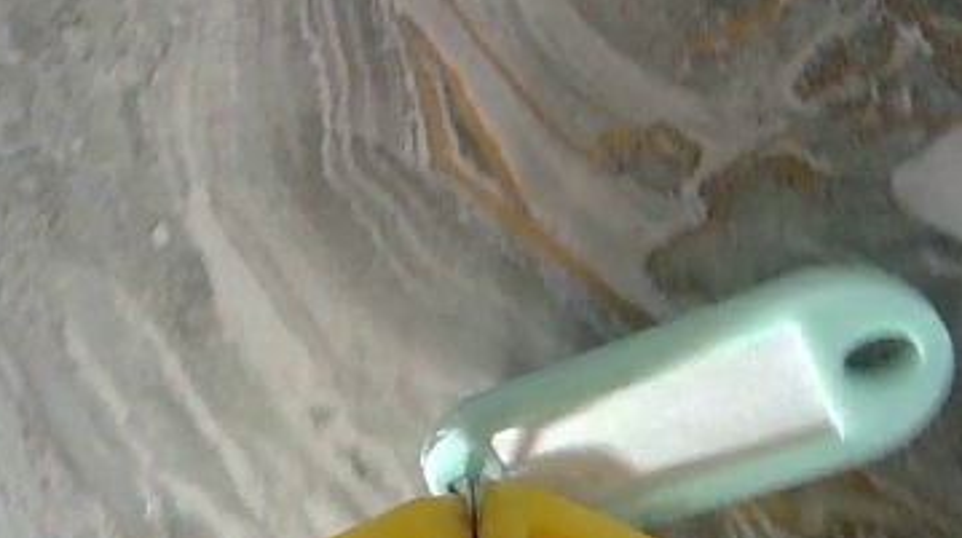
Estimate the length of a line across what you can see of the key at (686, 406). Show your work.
Physical size ≈ 1.8 cm
Edge pixels: (658, 326), (722, 506)
Size in pixels = √((722 - 658)² + (506 - 326)²) = 191 px
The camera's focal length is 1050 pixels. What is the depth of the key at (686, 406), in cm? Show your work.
Depth = focal length × physical size / size in pixels = 1050 × 1.8 / 191 = 9.9 cm
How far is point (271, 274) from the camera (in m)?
0.116
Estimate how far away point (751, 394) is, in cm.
9.3
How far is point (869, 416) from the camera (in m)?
0.090
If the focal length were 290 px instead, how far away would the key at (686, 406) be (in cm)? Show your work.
Depth = focal length × physical size / size in pixels = 290 × 1.8 / 191 = 2.7 cm
